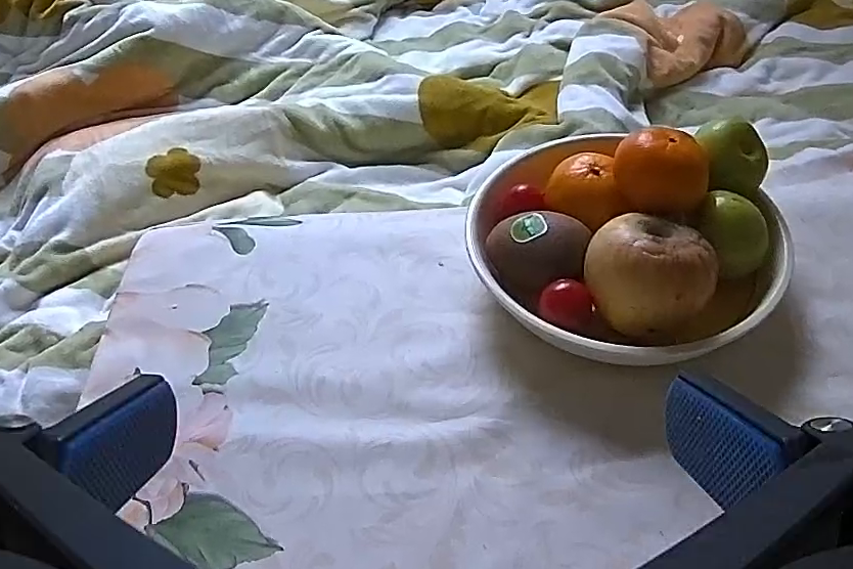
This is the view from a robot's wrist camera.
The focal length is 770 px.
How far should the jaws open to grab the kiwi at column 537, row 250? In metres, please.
0.057 m

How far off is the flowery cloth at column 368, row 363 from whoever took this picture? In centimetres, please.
41.6 cm

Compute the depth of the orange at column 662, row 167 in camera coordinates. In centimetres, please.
40.7 cm

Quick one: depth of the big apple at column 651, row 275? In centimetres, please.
36.9 cm

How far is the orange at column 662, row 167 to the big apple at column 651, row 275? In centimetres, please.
7.1 cm

